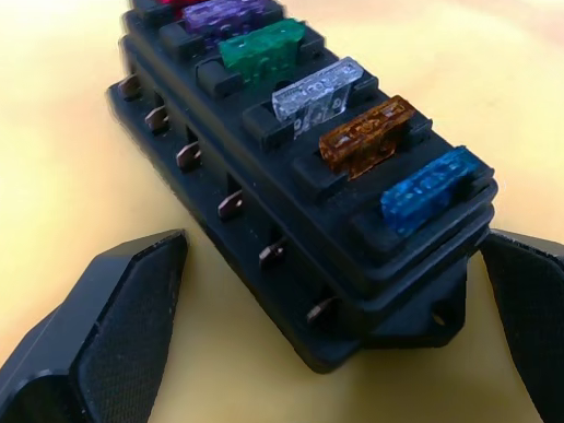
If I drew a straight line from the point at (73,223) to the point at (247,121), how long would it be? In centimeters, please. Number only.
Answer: 5.3
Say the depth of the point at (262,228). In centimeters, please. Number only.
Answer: 8.8
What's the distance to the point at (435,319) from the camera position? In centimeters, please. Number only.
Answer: 8.6
